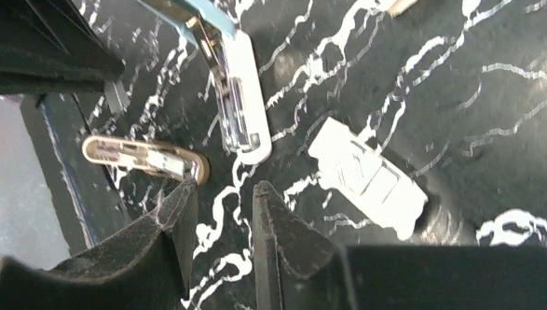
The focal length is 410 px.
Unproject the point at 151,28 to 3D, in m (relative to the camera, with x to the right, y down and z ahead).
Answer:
(-0.125, -0.129, 0.399)

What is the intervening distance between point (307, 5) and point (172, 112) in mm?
162

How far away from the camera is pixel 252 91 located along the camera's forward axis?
30.4 cm

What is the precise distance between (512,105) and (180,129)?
25.9 cm

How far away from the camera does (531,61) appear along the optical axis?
209 mm

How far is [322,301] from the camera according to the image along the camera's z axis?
4.6cm

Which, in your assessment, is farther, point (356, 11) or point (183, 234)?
point (356, 11)

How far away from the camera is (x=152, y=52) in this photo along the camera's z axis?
398 mm

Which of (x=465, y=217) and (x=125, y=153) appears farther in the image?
(x=125, y=153)

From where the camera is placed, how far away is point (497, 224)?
0.217 meters

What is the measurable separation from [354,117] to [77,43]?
0.172m

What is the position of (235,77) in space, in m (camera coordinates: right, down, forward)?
(-0.029, -0.058, 0.296)

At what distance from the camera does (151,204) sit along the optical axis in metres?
0.389

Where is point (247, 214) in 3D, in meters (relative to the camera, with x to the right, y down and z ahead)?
(-0.021, 0.046, 0.317)

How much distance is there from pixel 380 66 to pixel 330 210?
98 millimetres

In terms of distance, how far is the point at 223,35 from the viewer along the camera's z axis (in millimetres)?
299

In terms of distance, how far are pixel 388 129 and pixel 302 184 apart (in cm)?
7.1

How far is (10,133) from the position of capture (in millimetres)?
622

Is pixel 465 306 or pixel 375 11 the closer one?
pixel 465 306

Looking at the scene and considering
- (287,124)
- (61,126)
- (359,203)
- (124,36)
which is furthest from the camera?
(61,126)

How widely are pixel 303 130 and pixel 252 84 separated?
54mm

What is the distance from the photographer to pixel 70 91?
0.230 meters

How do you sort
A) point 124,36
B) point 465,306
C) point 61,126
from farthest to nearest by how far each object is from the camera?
point 61,126, point 124,36, point 465,306
